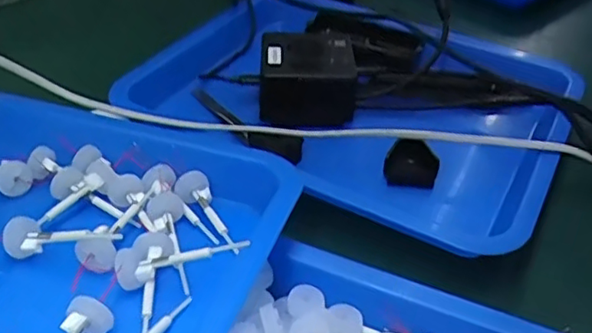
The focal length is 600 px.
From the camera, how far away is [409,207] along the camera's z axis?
0.45m

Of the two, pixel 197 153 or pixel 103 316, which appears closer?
pixel 103 316

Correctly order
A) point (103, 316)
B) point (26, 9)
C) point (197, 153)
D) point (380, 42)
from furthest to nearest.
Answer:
point (26, 9)
point (380, 42)
point (197, 153)
point (103, 316)

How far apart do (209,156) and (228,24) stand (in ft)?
0.94

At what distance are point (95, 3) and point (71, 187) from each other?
437 mm

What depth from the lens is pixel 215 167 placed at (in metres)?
0.37

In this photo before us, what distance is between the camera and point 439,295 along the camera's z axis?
33.2cm

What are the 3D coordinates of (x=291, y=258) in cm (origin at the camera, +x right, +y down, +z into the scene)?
(-0.2, 5.3, 34.9)

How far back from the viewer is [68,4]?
733 millimetres

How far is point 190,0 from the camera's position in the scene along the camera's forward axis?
2.306 feet

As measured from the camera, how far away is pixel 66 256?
31.7cm

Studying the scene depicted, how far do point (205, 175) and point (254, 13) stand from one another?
0.926ft

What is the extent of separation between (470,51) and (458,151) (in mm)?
156

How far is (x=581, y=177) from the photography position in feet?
1.49

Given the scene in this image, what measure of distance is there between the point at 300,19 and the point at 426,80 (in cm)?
14.8

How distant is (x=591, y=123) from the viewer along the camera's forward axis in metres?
0.48

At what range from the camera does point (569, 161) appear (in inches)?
17.51

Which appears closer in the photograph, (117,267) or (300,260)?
(117,267)

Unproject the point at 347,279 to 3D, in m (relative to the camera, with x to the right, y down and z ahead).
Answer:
(0.029, 0.064, 0.341)

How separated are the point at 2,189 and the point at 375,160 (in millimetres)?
248

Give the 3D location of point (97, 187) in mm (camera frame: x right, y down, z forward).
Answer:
(-117, 12, 356)

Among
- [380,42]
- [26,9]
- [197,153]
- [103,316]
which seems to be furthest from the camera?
[26,9]

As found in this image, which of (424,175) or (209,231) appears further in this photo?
(424,175)
